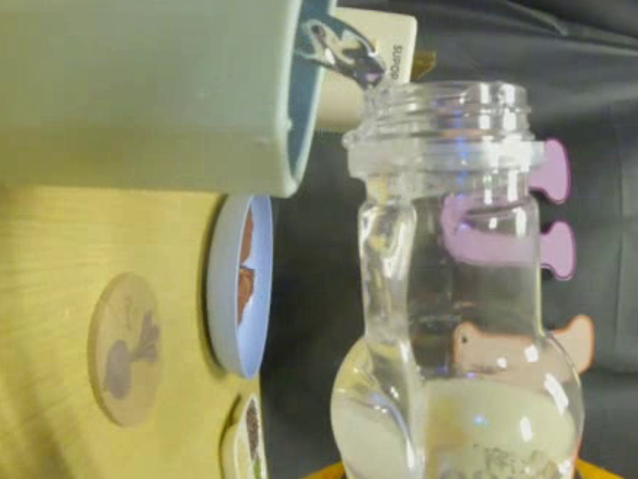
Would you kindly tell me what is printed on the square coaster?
The coaster is actually round, and it has a plant-like picture with a rounded bulb on it.
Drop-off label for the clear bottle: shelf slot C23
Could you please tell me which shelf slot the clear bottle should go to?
Shelf slot C23
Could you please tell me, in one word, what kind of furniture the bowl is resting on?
Table
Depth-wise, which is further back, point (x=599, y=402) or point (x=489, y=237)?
point (x=599, y=402)
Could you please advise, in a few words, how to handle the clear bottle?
Grip gently and keep upright
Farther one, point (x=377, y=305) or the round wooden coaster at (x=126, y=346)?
round wooden coaster at (x=126, y=346)
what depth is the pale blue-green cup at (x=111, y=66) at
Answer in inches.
3.0
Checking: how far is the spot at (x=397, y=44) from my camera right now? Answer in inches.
16.5
